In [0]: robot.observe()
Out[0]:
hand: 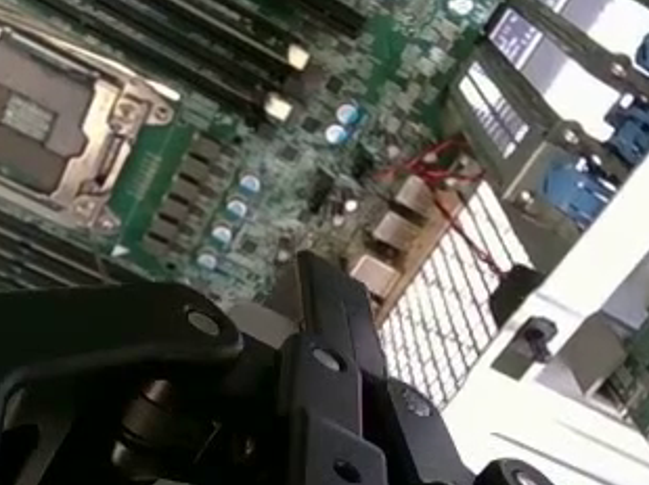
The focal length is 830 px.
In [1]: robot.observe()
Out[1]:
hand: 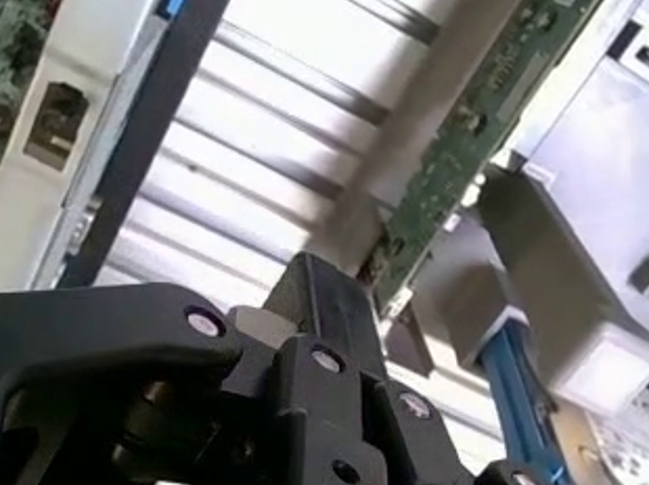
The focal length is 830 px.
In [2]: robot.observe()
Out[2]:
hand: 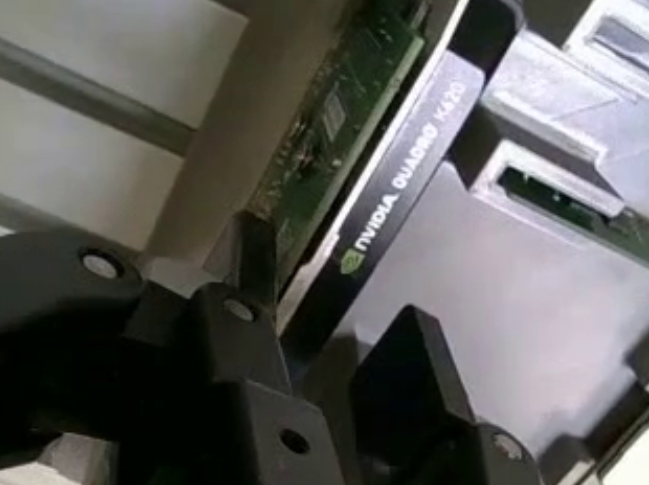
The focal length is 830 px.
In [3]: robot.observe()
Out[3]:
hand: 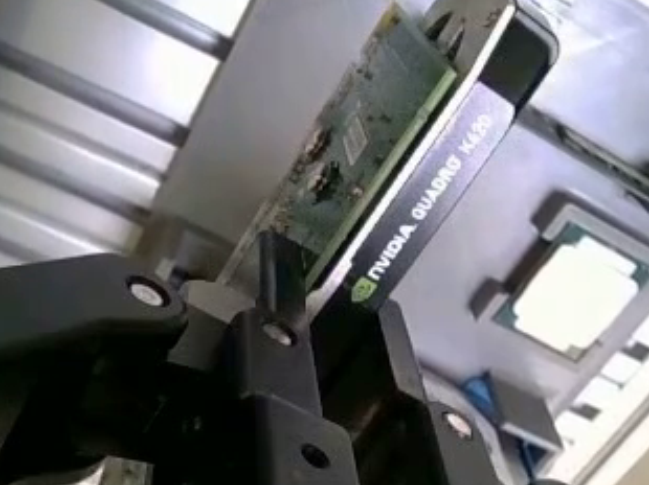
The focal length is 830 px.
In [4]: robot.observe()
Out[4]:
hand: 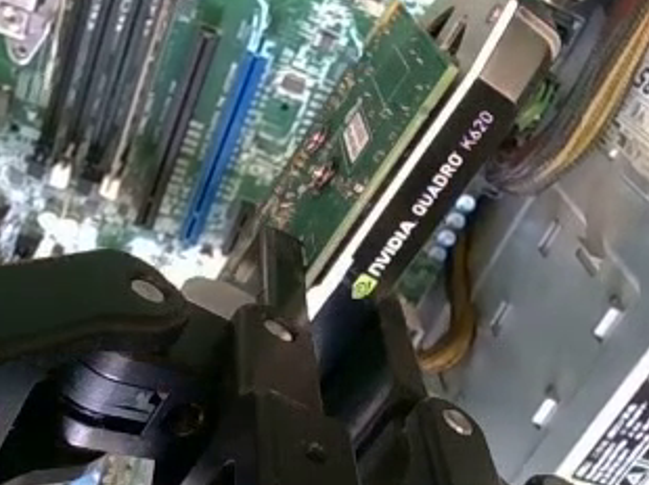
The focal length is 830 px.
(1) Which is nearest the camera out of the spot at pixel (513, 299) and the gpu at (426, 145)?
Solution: The gpu at (426, 145)
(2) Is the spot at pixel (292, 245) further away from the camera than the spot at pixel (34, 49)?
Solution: No
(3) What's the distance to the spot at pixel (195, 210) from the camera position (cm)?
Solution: About 35.9 cm
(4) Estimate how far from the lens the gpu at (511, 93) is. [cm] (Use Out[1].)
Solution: About 29.4 cm
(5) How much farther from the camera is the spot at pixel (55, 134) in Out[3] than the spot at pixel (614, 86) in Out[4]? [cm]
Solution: 5.5 cm
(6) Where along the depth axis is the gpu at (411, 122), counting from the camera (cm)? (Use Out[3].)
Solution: About 13.3 cm
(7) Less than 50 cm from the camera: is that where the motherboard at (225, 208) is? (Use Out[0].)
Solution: Yes
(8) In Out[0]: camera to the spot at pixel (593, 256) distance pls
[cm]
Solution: About 20.5 cm
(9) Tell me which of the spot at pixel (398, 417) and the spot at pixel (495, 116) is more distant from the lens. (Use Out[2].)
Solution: The spot at pixel (495, 116)
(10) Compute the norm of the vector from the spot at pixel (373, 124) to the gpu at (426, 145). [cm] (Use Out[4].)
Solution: About 2.2 cm
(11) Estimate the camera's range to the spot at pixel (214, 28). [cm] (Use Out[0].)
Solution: About 32.3 cm
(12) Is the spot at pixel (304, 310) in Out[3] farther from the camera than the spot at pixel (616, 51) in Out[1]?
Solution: No
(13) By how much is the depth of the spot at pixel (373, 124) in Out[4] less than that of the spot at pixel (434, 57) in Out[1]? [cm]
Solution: 19.7 cm
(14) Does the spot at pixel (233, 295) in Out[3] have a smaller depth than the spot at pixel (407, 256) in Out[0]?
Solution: Yes
